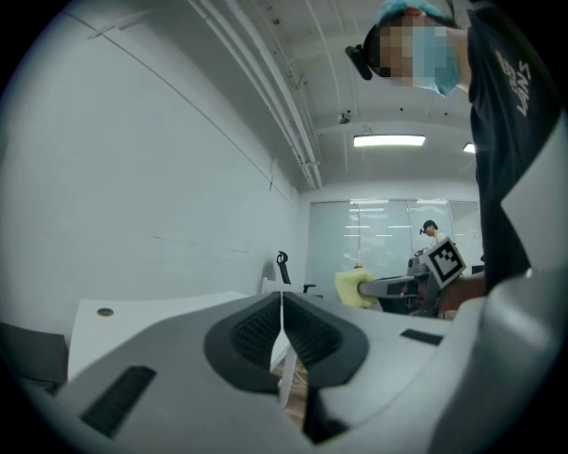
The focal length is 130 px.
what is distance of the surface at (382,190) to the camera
240.9 centimeters
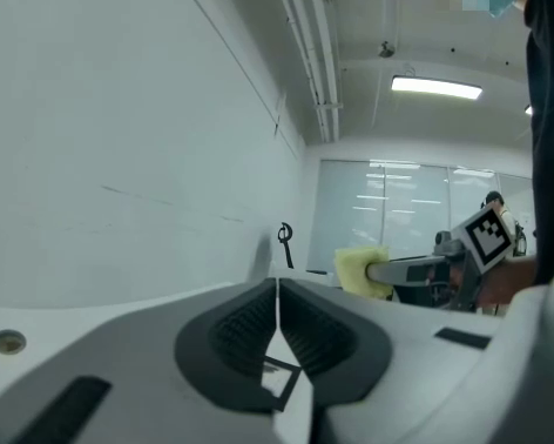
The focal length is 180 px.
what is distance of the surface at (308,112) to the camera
273.1 centimeters
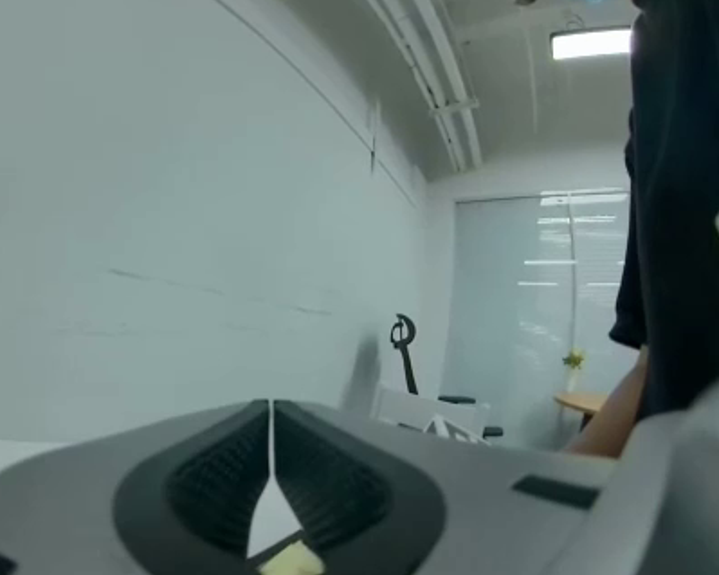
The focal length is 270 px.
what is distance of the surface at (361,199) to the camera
152.9 centimeters
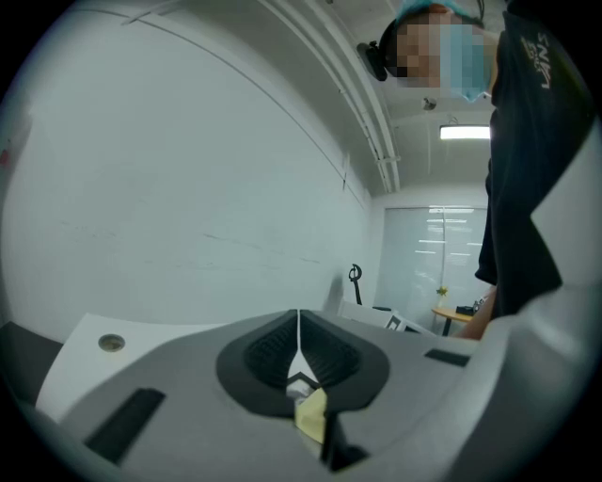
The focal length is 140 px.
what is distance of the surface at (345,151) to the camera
171.5 centimeters
